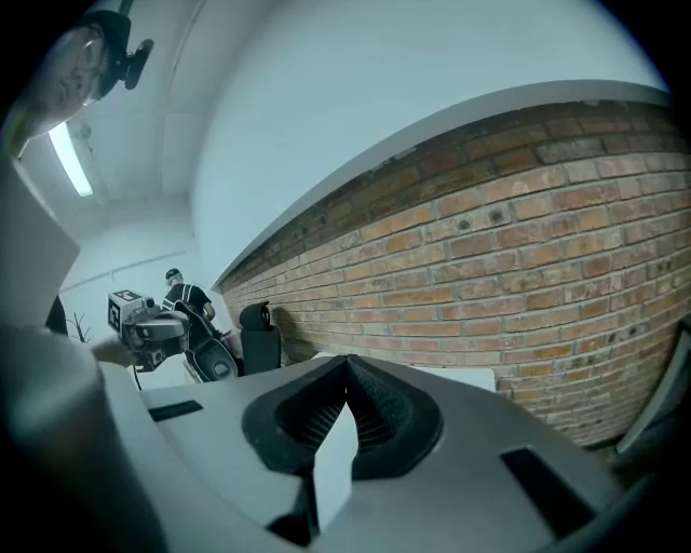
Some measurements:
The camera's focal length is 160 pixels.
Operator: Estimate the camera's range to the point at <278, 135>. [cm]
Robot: around 45.0 centimetres
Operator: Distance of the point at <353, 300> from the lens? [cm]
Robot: around 63.9 centimetres
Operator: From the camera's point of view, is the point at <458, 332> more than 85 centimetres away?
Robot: no
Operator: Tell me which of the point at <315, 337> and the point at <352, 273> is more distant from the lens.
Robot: the point at <315, 337>
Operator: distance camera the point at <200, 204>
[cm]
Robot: around 141.5 centimetres
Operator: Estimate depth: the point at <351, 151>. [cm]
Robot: around 33.2 centimetres
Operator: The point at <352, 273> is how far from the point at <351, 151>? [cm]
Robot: around 39.8 centimetres
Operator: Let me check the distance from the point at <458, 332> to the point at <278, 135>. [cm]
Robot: around 89.2 centimetres
